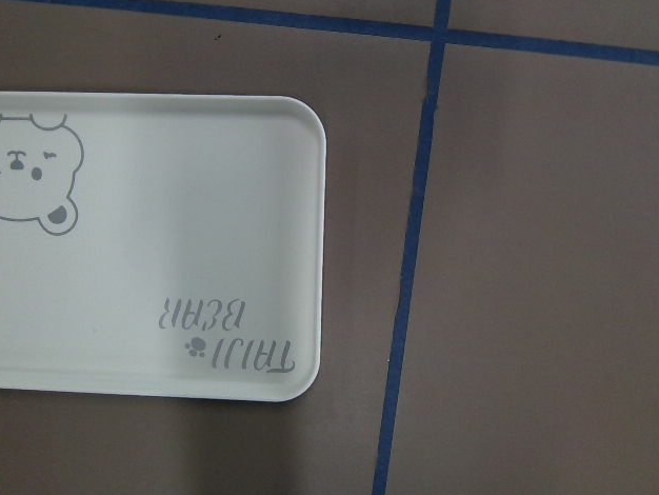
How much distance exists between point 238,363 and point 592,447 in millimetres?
276

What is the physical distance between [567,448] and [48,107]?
46.6cm

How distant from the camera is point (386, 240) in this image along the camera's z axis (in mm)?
360

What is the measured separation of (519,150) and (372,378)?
20.1cm

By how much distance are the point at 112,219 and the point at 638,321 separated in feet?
1.312

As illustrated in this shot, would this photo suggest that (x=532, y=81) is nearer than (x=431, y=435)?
Yes

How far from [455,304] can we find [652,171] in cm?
17.1

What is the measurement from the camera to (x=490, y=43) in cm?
34.6

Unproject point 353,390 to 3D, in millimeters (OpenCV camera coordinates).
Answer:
(18, 108, 370)

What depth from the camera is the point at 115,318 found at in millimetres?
373

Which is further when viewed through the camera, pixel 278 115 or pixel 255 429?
pixel 255 429

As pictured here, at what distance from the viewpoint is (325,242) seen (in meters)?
0.362

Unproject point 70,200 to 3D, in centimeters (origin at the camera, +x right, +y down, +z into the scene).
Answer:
(-19.6, -3.5, 36.8)

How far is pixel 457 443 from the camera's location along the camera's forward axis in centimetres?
37.2

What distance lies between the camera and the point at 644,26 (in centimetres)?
34.1

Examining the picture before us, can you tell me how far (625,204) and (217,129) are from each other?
0.994 feet

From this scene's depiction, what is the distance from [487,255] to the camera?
1.178 feet

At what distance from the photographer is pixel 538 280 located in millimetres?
359

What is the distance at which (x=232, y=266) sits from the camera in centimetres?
36.6

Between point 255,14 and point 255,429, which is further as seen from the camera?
point 255,429

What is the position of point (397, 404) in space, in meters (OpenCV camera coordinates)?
(0.052, 0.120, 0.371)
